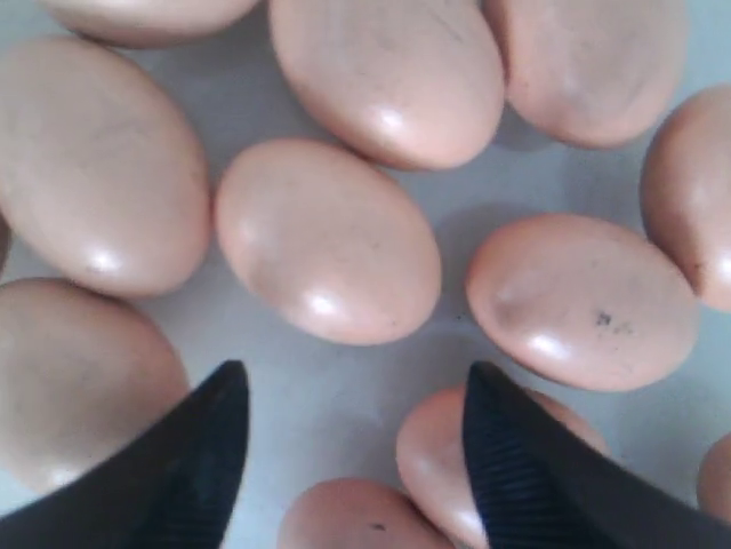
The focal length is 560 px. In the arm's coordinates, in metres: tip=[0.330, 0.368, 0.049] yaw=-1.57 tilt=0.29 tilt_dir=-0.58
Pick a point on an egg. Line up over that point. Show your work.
Egg: at (329, 240)
Where the gripper would land: (332, 340)
Gap right in the image ≈ -0.008 m
Gap up in the image ≈ 0.034 m
Image right, in the arm's axes = (cos(yaw), sin(yaw)) = (cos(-1.57), sin(-1.57)) = (0.001, -1.000)
Image up, in the arm's axes = (-sin(yaw), cos(yaw)) = (1.000, 0.001)
Move = gap right * image right + gap up * image up = -0.008 * (0.001, -1.000) + 0.034 * (1.000, 0.001) = (0.034, 0.008) m
New position = tip + move = (0.330, 0.368) + (0.034, 0.008) = (0.364, 0.376) m
Distance to move = sqrt(0.034^2 + 0.008^2) = 0.035 m
Already lined up (within 0.02 m)? 0.035 >= 0.02, so no
